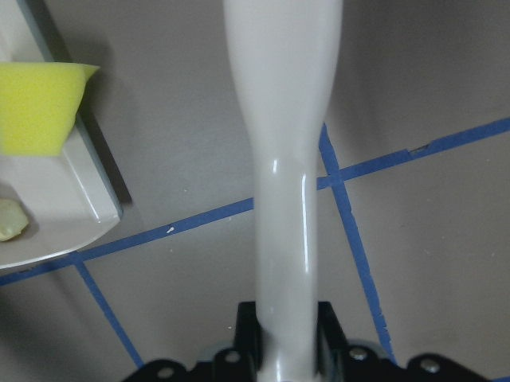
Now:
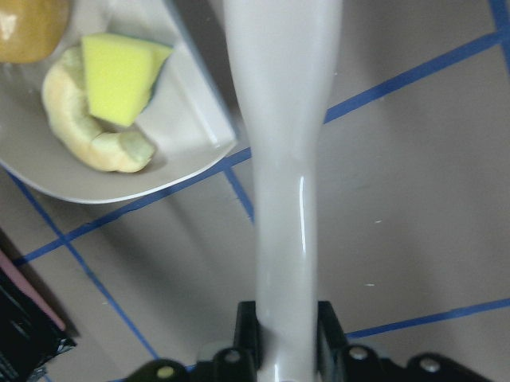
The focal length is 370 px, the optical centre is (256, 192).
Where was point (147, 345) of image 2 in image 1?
out of view
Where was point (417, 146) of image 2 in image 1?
hidden
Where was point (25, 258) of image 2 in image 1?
out of view
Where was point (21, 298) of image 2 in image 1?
out of view
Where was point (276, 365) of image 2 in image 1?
moved
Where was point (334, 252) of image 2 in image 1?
[189, 351]
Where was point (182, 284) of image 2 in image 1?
[32, 371]
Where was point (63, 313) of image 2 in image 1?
out of view
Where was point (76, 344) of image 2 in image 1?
out of view
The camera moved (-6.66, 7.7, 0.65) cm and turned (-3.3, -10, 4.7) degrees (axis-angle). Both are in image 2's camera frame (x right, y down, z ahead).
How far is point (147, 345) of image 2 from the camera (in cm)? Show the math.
In image 1: out of view, so can't triangulate
Depth by eye ≈ 50.4 cm
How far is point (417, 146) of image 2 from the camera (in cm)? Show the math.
In image 1: hidden, so can't triangulate
Depth by eye ≈ 30.4 cm
